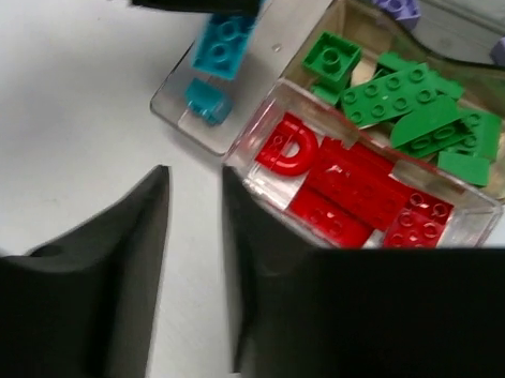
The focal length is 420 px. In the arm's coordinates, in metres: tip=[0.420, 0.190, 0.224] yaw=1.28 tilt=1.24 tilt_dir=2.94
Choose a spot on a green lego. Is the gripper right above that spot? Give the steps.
Green lego: pixel (434, 125)
Going straight down, the gripper lands at: (265, 232)
Offset right in the image ≈ 0.120 m
Offset up in the image ≈ 0.060 m
Image right, in the arm's axes = (cos(yaw), sin(yaw)) = (cos(1.28), sin(1.28)) = (0.287, 0.958)
Image up, in the arm's axes = (-sin(yaw), cos(yaw)) = (-0.958, 0.287)
Move = offset right · image right + offset up · image up = 0.120 · (0.287, 0.958) + 0.060 · (-0.958, 0.287) = (-0.023, 0.132) m
New position = tip + move = (0.420, 0.190) + (-0.023, 0.132) = (0.397, 0.322) m
Distance to move = √((-0.023)² + 0.132²) = 0.134 m
Lined up (within 0.02 m)? 0.134 ≥ 0.02, so no
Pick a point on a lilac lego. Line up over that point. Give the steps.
Lilac lego: pixel (397, 0)
Going straight down, the gripper lands at: (265, 232)
Offset right in the image ≈ 0.117 m
Offset up in the image ≈ 0.179 m
Image right, in the arm's axes = (cos(yaw), sin(yaw)) = (cos(1.28), sin(1.28)) = (0.287, 0.958)
Image up, in the arm's axes = (-sin(yaw), cos(yaw)) = (-0.958, 0.287)
Move = offset right · image right + offset up · image up = 0.117 · (0.287, 0.958) + 0.179 · (-0.958, 0.287) = (-0.138, 0.163) m
New position = tip + move = (0.420, 0.190) + (-0.138, 0.163) = (0.282, 0.353) m
Distance to move = √((-0.138)² + 0.163²) = 0.214 m
Lined up to begin with (within 0.02 m)? 0.214 ≥ 0.02, so no
